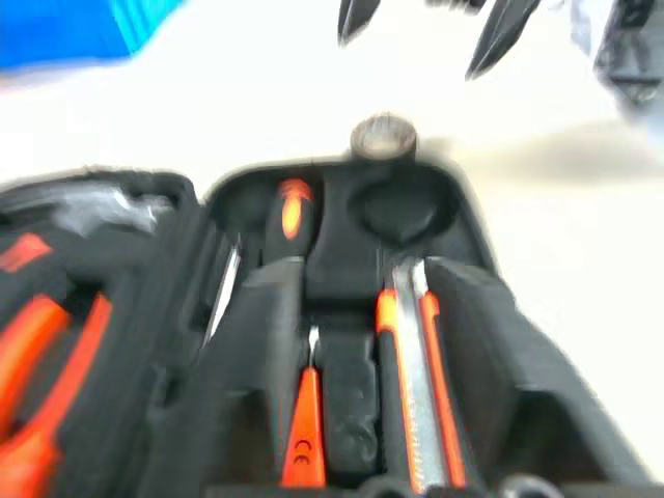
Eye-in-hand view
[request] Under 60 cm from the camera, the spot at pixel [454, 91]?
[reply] yes
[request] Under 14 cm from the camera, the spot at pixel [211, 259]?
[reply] no
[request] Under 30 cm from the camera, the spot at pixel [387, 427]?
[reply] yes
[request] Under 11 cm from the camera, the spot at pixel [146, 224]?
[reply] no
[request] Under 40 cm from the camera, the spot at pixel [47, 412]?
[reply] yes
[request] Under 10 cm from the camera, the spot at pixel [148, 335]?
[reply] no
